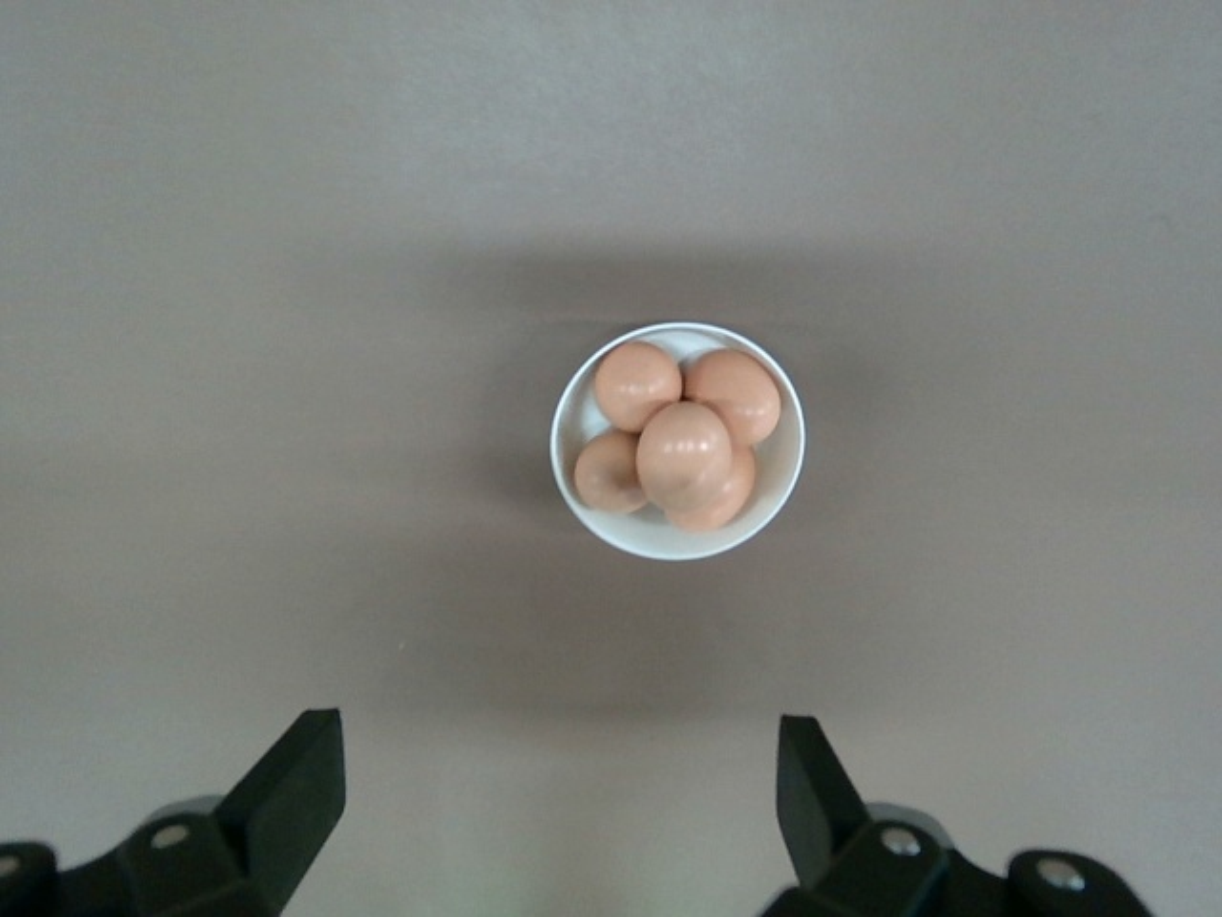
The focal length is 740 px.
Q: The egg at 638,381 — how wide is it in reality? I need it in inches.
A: 1.5
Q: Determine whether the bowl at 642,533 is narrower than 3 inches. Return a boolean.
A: False
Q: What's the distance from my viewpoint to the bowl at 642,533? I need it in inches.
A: 14.7
